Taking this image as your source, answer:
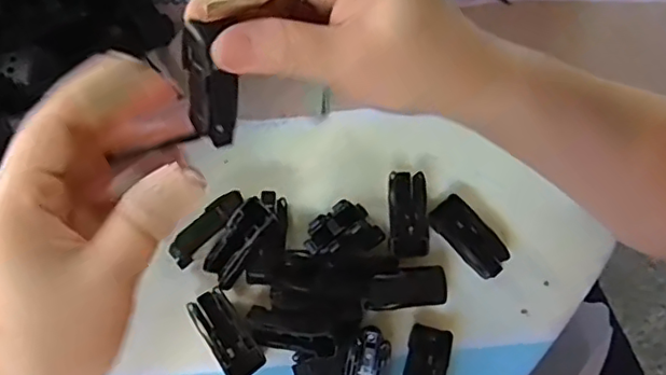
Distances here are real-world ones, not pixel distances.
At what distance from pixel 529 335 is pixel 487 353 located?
0.025 metres

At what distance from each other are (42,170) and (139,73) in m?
0.052

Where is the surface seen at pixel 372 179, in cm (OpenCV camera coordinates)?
(2.2, -0.5, 35.2)

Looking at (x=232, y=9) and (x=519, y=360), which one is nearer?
(x=232, y=9)

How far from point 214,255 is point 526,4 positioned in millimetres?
250

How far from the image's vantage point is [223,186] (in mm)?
343

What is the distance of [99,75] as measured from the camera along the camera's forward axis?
22.5 cm

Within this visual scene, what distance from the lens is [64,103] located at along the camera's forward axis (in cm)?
21.9

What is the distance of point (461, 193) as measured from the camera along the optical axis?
0.352m

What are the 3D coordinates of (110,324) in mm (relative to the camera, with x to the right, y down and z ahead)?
(-76, 47, 213)

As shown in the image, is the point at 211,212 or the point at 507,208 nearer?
the point at 211,212

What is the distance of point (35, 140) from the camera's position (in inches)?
8.31

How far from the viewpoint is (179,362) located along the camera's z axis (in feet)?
1.038

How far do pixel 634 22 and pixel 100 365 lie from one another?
37.9 cm

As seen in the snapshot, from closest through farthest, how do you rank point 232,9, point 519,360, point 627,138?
point 232,9
point 627,138
point 519,360

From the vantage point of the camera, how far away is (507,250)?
13.22 inches

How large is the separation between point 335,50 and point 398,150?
13.9cm

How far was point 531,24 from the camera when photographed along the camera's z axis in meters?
0.393

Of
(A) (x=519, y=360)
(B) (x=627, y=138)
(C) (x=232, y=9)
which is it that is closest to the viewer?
(C) (x=232, y=9)

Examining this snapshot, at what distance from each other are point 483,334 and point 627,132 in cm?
12.4

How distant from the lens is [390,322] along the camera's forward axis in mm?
325

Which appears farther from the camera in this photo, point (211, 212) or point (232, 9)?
point (211, 212)

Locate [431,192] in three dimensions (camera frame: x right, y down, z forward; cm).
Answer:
(5.6, 0.3, 35.3)
